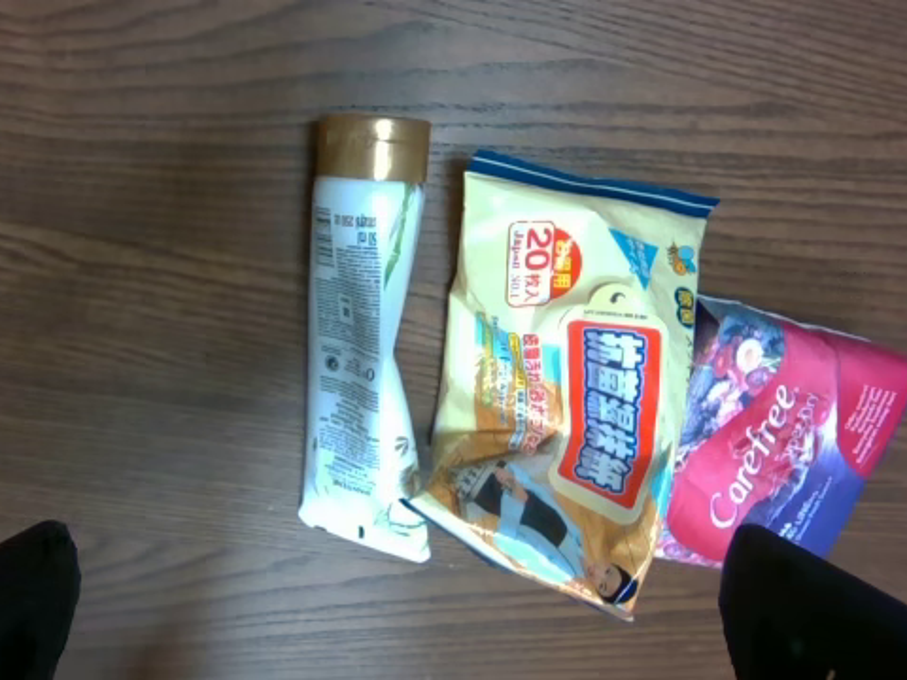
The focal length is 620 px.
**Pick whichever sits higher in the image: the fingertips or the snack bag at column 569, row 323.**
the snack bag at column 569, row 323

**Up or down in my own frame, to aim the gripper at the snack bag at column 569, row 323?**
down

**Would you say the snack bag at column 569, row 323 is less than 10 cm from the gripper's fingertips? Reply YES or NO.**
NO

